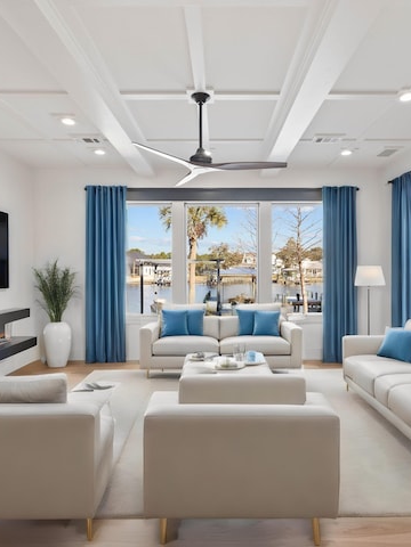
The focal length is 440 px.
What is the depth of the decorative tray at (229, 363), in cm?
418.4
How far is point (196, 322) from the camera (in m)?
5.852
